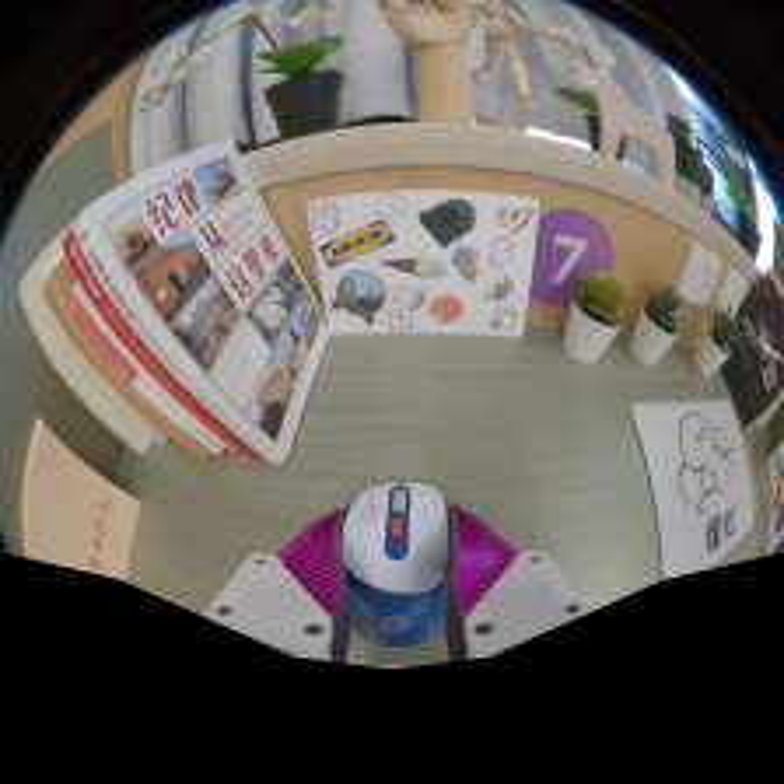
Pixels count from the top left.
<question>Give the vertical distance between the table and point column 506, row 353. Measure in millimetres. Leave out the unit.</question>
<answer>0</answer>
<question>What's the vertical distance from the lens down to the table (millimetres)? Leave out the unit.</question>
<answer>219</answer>
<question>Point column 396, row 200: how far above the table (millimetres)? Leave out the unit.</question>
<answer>139</answer>
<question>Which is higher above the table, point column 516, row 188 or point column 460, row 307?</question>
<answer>point column 516, row 188</answer>
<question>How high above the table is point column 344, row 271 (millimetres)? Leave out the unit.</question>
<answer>74</answer>
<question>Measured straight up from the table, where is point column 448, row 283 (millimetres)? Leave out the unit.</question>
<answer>59</answer>
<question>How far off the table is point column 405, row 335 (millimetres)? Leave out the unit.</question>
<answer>0</answer>
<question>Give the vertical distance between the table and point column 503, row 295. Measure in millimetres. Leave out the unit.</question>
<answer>48</answer>
